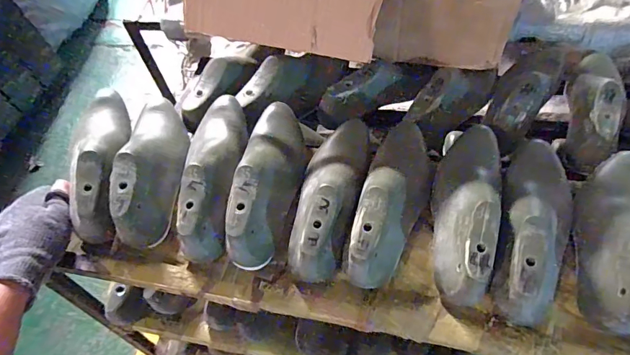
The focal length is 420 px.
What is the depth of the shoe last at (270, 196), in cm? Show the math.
Edge pixels: (289, 106), (235, 266)
Physical span ≈ 20.1 cm
Apparent span = sqrt((289 - 235)^2 + (266 - 106)^2) = 169 px
Depth = focal length * physical span / apparent span = 420 * 20.1 / 169 = 50.0 cm
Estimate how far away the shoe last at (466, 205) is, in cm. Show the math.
Edge pixels: (475, 124), (467, 307)
Physical span ≈ 20.4 cm
Apparent span = sqrt((475 - 467)^2 + (307 - 124)^2) = 183 px
Depth = focal length * physical span / apparent span = 420 * 20.4 / 183 = 46.8 cm
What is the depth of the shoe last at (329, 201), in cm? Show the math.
Edge pixels: (351, 119), (303, 281)
Physical span ≈ 20.1 cm
Apparent span = sqrt((351 - 303)^2 + (281 - 119)^2) = 169 px
Depth = focal length * physical span / apparent span = 420 * 20.1 / 169 = 50.0 cm
